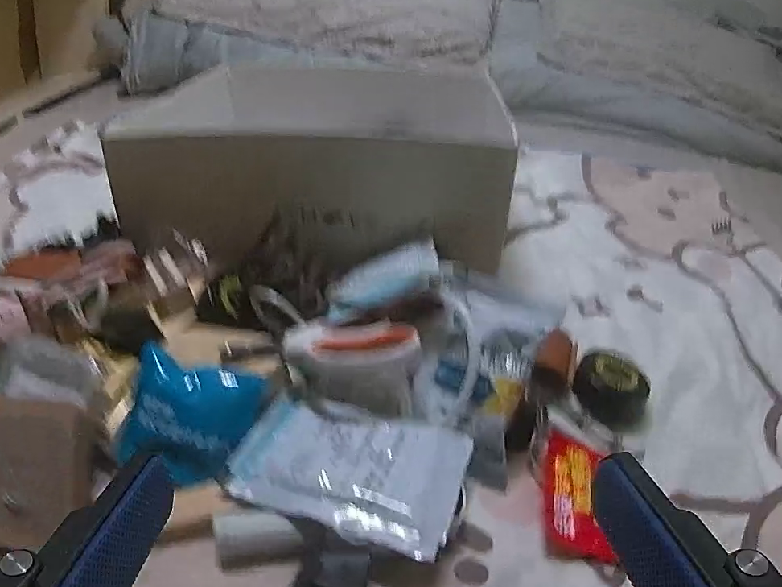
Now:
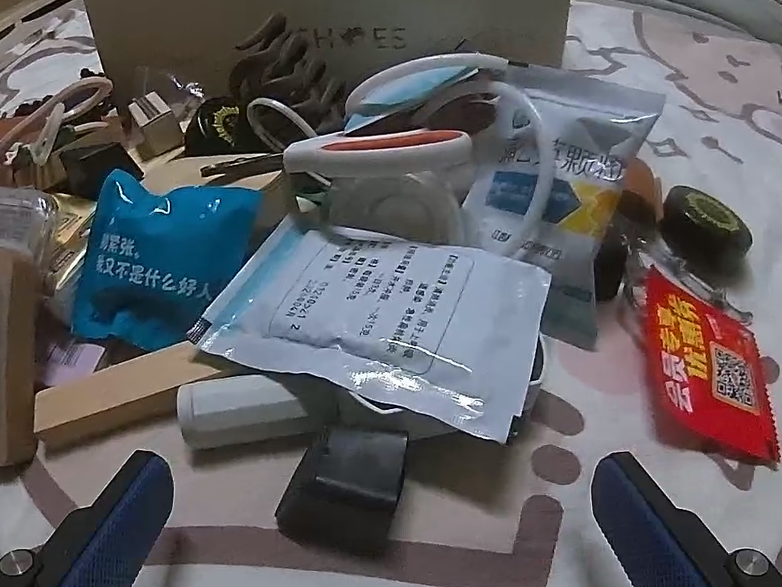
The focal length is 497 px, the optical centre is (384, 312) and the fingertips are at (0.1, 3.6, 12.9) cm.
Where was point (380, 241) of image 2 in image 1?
[353, 418]
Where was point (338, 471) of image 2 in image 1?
[324, 576]
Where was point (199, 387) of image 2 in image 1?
[229, 518]
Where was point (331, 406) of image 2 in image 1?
[320, 535]
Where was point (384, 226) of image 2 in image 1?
[355, 400]
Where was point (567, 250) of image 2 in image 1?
[485, 425]
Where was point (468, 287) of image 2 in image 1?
[413, 454]
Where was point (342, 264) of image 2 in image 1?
[326, 436]
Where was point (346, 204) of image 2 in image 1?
[327, 384]
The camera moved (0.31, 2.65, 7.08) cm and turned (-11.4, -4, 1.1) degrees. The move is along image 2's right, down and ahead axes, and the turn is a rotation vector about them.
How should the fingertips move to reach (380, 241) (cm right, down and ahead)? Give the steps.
Same point in image 1: (353, 418)
Lens distortion: small
Without the rotation = (353, 418) rotated by (11.4, 4, -1.1) degrees = (389, 318)
Disparity in y = 318 - 241 = 77 px
Pixels from centre = 318 - 312 = 6 px
Depth = (focal length * move down - pixels from centre * move ahead) / disparity = (497 * 2.65 - 6 * 7.08) / 77 = (1317.05 - 42.48) / 77 = 1274.57 / 77 = 16.6 cm
Right of the camera = (x - centre x) * depth / focal length = (380 - 384) * 16.6 / 497 = -0.1 cm
Down from the camera = (y - centre y) * depth / focal length = (241 - 312) * 16.6 / 497 = -2.4 cm
Offset = (right, down, depth) - fingertips = (-0.1, -2.4, 16.6) - (0.1, 3.6, 12.9) = (-0.2, -6.0, 3.7) cm
Would closing now pinch that exact spot? no
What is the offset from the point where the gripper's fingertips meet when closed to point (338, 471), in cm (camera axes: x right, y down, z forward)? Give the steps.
Same point in image 1: (324, 576)
Lens distortion: too large to triangulate
Depth by eye ~ 11.4 cm
Right of the camera ~ -1.1 cm
Down from the camera ~ 3.8 cm
Offset = (right, down, depth) - fingertips = (-1.1, 3.8, 11.4) - (0.1, 3.6, 12.9) = (-1.2, 0.2, -1.5) cm
Would closing now pinch that exact spot? yes
